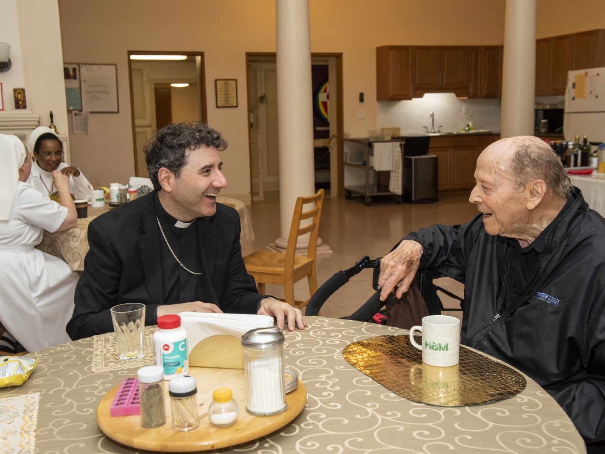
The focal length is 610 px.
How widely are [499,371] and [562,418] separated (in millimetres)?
231

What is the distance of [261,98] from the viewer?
1115 centimetres

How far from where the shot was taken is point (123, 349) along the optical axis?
1.52 m

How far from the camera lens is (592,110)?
26.8ft

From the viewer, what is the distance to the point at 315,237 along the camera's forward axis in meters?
4.02

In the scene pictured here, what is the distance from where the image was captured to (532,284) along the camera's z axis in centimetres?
169

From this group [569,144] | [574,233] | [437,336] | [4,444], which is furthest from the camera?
[569,144]

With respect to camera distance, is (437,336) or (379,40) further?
(379,40)

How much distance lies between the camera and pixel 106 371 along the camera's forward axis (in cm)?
144

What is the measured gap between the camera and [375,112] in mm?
10355

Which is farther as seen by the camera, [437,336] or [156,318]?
[156,318]

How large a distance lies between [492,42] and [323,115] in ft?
10.9

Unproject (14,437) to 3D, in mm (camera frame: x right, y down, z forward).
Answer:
(-529, 386, 1122)

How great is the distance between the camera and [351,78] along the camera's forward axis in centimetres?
1010

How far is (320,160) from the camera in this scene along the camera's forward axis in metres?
11.6

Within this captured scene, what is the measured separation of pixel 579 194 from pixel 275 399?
1.13m

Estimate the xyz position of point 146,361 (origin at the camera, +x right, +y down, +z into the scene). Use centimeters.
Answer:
(-38, 33, 150)

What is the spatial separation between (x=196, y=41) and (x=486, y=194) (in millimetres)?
8248

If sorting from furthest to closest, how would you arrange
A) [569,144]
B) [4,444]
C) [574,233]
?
[569,144], [574,233], [4,444]

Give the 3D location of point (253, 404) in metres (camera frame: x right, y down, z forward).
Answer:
(-0.09, 0.33, 1.13)

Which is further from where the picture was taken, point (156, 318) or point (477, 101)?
point (477, 101)

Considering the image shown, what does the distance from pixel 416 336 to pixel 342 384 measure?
37cm

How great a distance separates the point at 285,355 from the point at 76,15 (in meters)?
8.48
